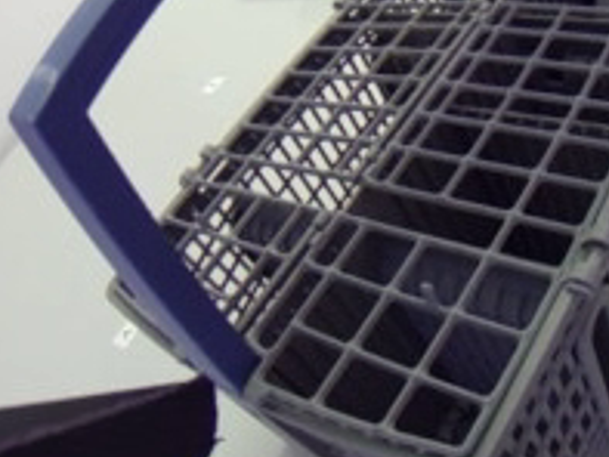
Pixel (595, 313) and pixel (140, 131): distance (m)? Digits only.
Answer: 0.470
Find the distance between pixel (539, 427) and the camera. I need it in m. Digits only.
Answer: 0.157
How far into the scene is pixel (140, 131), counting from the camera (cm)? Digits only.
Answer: 57.2
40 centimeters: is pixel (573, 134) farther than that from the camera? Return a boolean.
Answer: False
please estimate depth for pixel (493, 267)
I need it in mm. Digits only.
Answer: 167
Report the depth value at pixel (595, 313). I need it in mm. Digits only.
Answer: 166
